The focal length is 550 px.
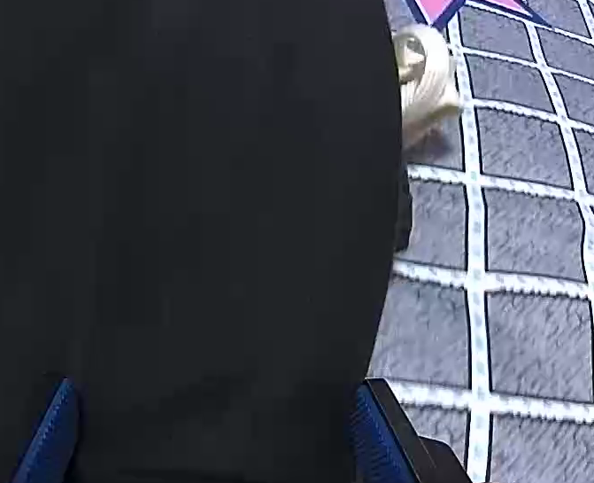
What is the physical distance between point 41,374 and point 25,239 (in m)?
0.033

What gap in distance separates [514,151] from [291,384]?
0.124 meters

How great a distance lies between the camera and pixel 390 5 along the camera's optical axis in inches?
9.14

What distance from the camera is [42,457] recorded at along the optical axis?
86 millimetres

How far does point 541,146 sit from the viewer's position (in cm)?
19.0

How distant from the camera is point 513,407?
0.135m

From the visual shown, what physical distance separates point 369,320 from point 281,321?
20 millimetres

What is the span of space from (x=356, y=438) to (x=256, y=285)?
0.130 ft

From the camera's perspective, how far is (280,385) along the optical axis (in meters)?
0.116

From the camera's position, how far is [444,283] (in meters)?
0.155

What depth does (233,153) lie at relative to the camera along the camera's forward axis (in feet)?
0.416

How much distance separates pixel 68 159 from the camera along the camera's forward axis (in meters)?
0.126

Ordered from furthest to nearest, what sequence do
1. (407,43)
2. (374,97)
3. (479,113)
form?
(479,113)
(407,43)
(374,97)

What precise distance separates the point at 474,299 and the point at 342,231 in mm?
54

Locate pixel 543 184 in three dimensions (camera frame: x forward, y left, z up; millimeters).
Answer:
(180, -88, 20)

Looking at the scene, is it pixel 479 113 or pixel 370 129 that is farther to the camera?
pixel 479 113

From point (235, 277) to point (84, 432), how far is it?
49mm

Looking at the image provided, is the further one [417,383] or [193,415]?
[417,383]

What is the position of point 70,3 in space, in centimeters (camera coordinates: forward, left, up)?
(14.0, 6.4, 7.1)

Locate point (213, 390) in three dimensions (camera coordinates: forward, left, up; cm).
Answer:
(11.4, 1.7, -3.2)

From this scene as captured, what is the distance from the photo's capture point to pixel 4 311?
11.5cm

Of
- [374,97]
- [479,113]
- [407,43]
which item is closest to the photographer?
[374,97]

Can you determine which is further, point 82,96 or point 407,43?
point 407,43
